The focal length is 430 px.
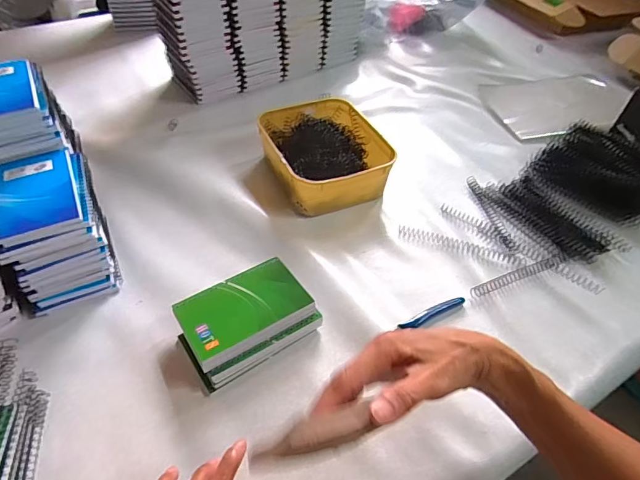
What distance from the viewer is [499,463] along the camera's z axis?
396 mm

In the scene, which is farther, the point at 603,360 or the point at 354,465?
the point at 603,360

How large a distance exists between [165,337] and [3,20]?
2.280 meters

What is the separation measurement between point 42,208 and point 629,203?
73.2 centimetres

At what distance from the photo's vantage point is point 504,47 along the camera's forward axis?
3.525 ft

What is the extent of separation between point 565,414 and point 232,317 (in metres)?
0.294

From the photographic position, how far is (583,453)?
0.300 metres

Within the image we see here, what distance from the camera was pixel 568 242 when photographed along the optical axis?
1.883 feet

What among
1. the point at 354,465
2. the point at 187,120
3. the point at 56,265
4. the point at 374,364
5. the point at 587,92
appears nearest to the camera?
the point at 374,364

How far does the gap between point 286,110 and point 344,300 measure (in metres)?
0.340

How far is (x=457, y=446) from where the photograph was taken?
39.6 centimetres

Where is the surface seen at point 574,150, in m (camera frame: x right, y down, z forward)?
(0.385, -0.135, 0.666)

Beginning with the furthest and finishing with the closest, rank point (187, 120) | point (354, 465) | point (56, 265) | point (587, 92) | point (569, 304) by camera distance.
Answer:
point (587, 92), point (187, 120), point (569, 304), point (56, 265), point (354, 465)

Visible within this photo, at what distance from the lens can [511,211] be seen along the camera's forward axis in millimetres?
621

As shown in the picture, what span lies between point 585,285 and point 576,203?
159mm

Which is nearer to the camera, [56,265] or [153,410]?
[153,410]

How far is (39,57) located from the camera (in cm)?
94.5

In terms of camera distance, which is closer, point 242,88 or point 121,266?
point 121,266

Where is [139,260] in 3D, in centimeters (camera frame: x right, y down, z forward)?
(-23.3, 2.7, 53.4)

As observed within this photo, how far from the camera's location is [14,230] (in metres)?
0.396

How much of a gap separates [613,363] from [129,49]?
108.3 centimetres

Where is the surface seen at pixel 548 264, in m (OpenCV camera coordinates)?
(0.287, 0.031, 0.551)

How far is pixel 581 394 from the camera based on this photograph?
445 millimetres
